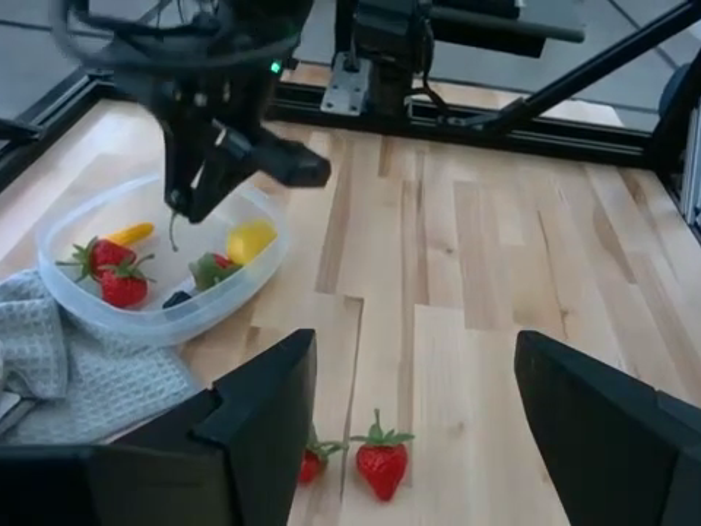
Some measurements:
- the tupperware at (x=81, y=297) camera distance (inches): 13.2
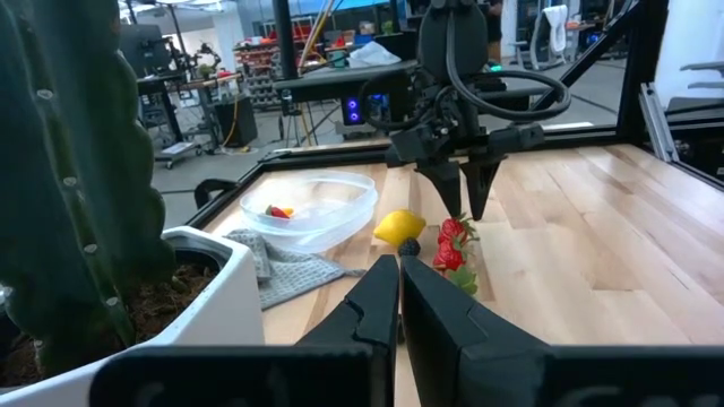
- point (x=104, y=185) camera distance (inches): 6.0
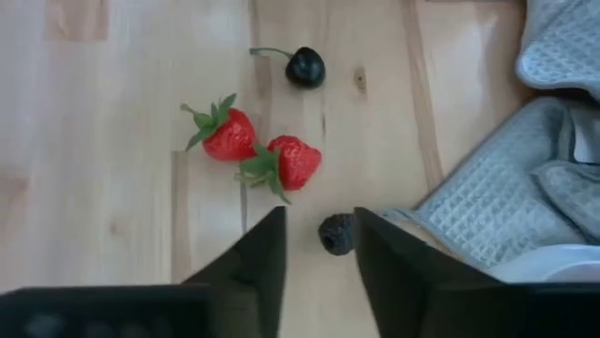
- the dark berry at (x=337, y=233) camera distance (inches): 6.9
